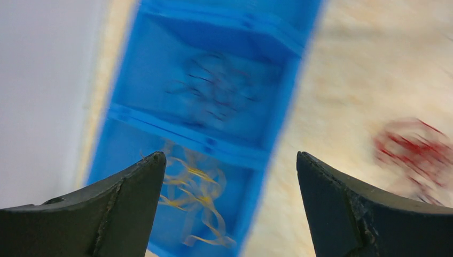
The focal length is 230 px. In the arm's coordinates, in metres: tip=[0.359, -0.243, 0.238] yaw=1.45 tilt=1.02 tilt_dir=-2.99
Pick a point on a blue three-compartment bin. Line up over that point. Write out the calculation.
Blue three-compartment bin: pixel (211, 61)
Spot straight below the gripper: (288, 153)
Error right in the image ≈ -0.122 m
Error up in the image ≈ 0.154 m
Image right, in the arm's axes = (cos(yaw), sin(yaw)) = (cos(1.45), sin(1.45)) = (0.121, 0.993)
Image up, in the arm's axes = (-sin(yaw), cos(yaw)) = (-0.993, 0.121)
Move = error right * image right + error up * image up = -0.122 * (0.121, 0.993) + 0.154 * (-0.993, 0.121) = (-0.168, -0.103) m
Target = tip + move = (0.359, -0.243) + (-0.168, -0.103) = (0.191, -0.346) m
Length of the move = sqrt((-0.168)^2 + (-0.103)^2) = 0.197 m
Lined up already (within 0.02 m)? 0.197 >= 0.02, so no
